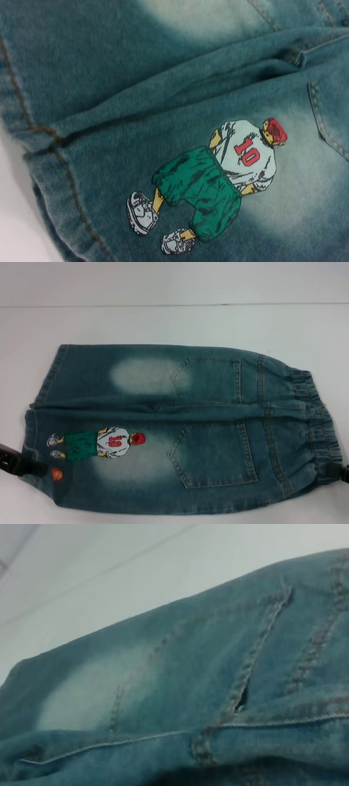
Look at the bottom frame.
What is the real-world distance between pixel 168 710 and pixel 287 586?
0.108 metres

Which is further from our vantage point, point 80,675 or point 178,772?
point 80,675

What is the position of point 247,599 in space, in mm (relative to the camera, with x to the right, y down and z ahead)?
(49, -37, 441)

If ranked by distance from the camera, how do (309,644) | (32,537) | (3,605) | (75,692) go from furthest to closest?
(32,537), (3,605), (75,692), (309,644)

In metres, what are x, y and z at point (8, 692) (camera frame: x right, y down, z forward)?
(-0.174, 0.039, 0.657)

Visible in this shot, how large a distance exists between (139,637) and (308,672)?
0.206 metres

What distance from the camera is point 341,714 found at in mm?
282

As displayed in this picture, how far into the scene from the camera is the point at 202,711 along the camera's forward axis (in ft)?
1.273

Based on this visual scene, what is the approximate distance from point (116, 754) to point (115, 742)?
13mm

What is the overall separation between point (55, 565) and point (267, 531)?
17.90 inches

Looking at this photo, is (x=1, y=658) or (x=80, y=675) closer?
(x=80, y=675)

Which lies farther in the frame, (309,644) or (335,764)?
(309,644)

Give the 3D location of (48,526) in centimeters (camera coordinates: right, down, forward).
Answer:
(-21.8, -22.2, 111.1)

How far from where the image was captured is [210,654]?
0.428 m

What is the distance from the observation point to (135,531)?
0.742m

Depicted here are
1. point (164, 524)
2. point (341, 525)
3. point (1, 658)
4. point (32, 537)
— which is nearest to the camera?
point (341, 525)

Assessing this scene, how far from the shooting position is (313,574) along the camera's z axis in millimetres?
398

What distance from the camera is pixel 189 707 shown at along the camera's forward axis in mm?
401

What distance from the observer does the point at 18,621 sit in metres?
0.833

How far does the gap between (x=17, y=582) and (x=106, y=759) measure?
2.253ft

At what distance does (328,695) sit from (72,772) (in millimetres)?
165

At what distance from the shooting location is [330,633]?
35.5cm

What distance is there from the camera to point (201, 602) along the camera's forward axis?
0.488 metres
